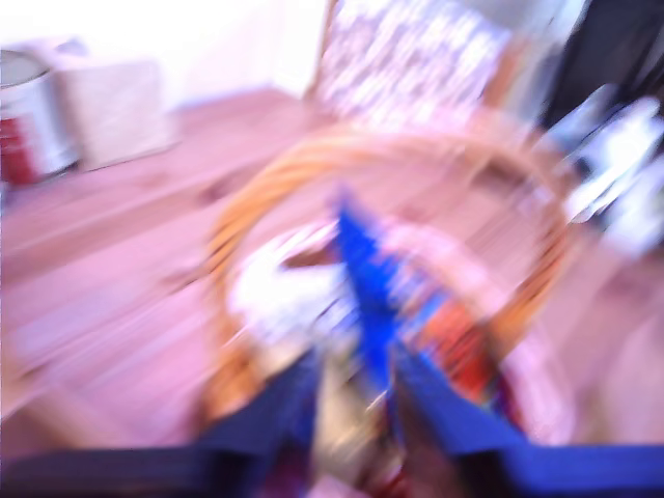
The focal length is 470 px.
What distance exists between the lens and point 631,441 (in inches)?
13.96

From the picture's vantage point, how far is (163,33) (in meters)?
0.63

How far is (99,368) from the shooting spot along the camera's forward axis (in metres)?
0.36

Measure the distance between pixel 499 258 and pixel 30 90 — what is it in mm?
507

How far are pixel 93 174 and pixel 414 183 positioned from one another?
0.39 metres

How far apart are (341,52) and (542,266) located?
1.970 ft

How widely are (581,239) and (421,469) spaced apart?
51.8 centimetres

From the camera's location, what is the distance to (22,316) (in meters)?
0.39

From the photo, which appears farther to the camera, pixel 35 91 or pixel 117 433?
pixel 35 91

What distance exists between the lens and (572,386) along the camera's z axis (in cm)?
38.8

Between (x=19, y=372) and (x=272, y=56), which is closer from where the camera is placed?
(x=19, y=372)

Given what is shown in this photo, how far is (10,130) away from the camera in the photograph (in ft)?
1.55

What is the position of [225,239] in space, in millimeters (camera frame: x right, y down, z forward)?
(-45, -6, 188)

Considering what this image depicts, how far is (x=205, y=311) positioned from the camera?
0.41 meters

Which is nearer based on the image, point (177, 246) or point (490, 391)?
point (490, 391)

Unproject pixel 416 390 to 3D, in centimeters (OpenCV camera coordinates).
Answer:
(1.7, 2.9, 10.1)

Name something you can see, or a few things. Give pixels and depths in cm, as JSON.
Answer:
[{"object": "blue bag", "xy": [363, 280], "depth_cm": 22.6}]

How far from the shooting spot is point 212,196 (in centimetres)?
53.9
